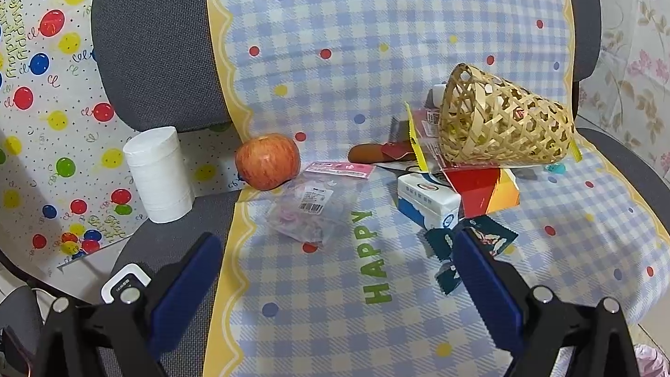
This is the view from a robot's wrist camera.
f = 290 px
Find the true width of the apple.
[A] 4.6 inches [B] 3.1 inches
B
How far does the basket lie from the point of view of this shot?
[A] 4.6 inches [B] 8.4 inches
B
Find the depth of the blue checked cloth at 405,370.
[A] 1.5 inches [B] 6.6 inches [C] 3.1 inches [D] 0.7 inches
B
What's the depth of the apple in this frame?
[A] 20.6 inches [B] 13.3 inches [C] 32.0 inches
B
